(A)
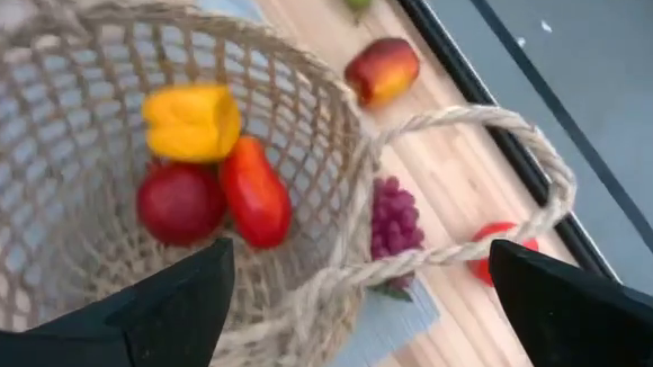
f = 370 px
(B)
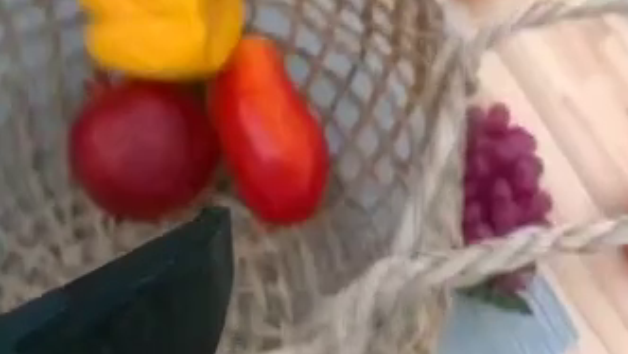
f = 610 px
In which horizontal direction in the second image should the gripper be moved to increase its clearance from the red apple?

right

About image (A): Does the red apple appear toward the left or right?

left

